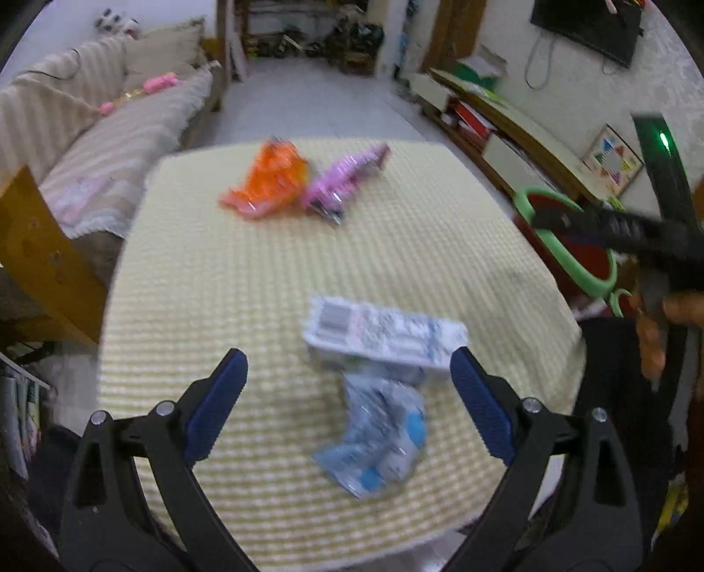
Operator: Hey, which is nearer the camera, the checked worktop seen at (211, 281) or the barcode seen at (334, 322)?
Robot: The barcode.
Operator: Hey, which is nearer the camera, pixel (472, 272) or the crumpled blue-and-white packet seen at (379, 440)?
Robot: The crumpled blue-and-white packet seen at (379, 440).
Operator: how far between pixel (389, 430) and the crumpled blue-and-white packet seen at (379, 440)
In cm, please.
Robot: About 0.9 cm.
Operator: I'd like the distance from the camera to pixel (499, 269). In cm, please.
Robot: About 29.2 cm.
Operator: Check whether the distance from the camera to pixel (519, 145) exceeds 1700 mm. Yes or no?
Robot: No.
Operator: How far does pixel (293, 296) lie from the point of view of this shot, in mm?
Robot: About 233 mm.
